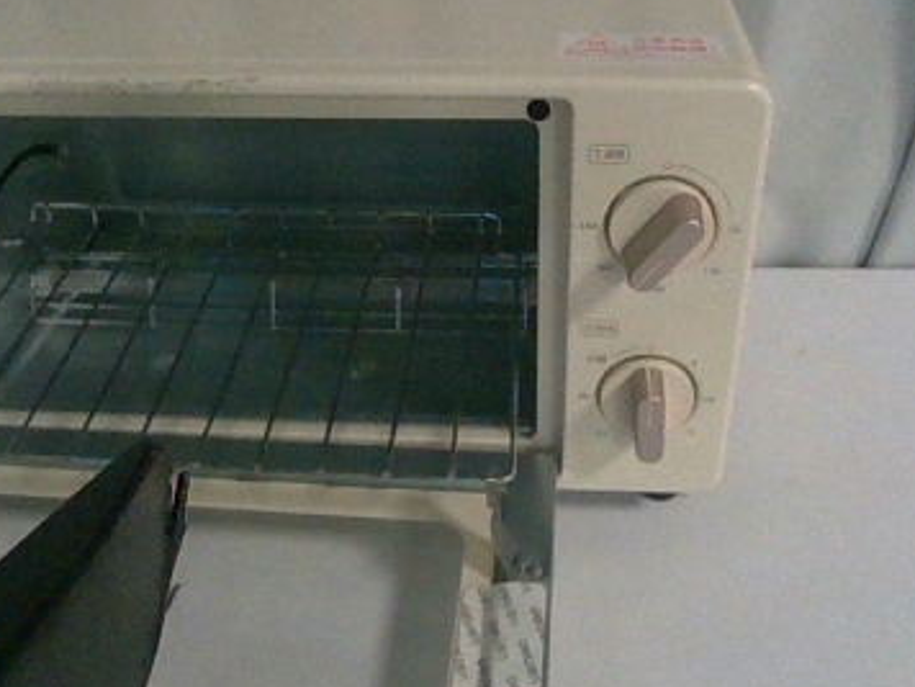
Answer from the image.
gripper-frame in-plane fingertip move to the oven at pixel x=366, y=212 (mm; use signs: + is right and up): (-60, -199)
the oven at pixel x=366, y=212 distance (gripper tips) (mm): 446
